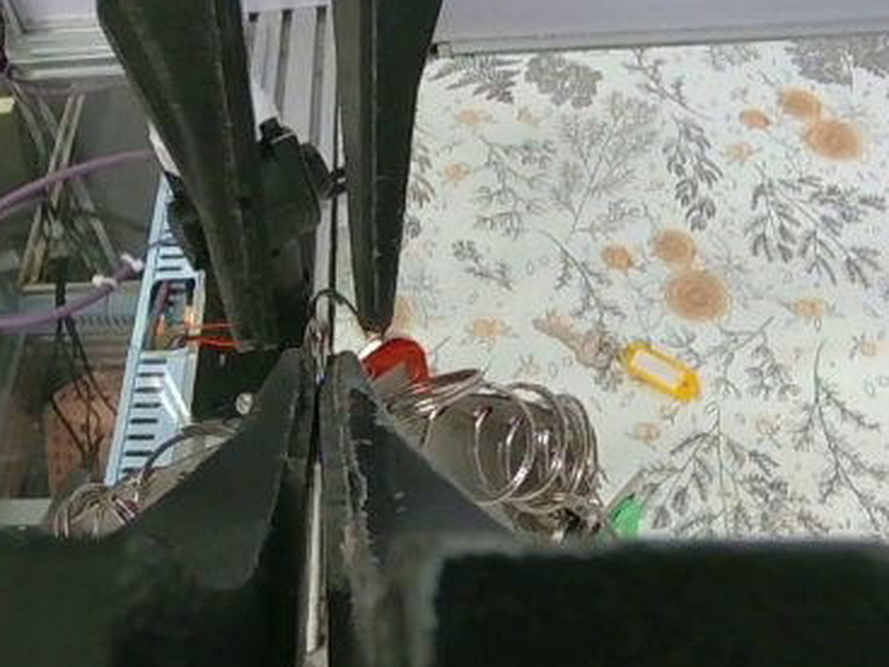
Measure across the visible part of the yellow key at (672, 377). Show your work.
True span: about 5.0 cm
Edges: (622, 353), (700, 391)
Apparent span = sqrt((700 - 622)^2 + (391 - 353)^2) = 87 px
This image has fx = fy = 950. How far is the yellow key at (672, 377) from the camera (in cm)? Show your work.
Distance = focal length * true span / apparent span = 950 * 5.0 / 87 = 54.6 cm
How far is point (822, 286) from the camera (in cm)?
60.0
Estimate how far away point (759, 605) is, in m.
0.033
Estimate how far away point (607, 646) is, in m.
0.032
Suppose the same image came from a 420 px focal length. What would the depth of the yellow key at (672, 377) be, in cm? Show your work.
Distance = focal length * true span / apparent span = 420 * 5.0 / 87 = 24.1 cm
